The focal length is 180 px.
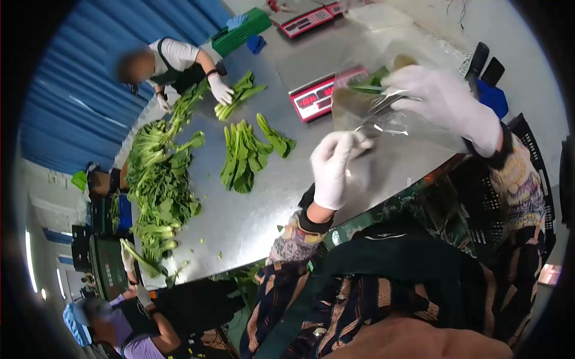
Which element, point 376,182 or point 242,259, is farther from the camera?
point 242,259

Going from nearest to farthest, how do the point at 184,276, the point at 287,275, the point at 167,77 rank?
the point at 287,275 < the point at 184,276 < the point at 167,77

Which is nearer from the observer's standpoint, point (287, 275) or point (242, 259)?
point (287, 275)

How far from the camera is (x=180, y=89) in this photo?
1.005 meters

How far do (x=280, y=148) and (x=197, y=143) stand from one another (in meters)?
0.524

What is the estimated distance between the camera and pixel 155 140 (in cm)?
102.8

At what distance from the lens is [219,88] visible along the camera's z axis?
76.6 cm

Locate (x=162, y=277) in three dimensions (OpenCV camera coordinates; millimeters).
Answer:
(-784, 574, 786)

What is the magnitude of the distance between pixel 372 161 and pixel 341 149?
34.9 cm

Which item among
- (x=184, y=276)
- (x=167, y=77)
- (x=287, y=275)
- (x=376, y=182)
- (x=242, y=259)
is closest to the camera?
(x=287, y=275)

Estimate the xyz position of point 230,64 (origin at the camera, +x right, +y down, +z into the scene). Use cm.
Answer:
(-51.4, -97.1, 122.8)

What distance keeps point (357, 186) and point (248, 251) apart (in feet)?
1.424

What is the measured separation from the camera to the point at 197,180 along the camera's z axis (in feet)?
2.642

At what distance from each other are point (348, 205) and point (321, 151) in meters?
0.332

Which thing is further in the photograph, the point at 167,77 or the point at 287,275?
the point at 167,77

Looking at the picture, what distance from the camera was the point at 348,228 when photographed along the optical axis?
125.1 cm

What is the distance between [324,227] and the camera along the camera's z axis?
0.307 meters

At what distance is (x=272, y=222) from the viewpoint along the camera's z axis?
2.002 ft

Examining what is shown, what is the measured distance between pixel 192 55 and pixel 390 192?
113.7cm

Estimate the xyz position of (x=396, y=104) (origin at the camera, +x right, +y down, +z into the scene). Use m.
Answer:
(0.134, -0.100, 0.195)

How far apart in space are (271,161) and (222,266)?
470 millimetres

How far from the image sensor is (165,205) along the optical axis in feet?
2.591

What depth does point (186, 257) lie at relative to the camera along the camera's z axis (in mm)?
742
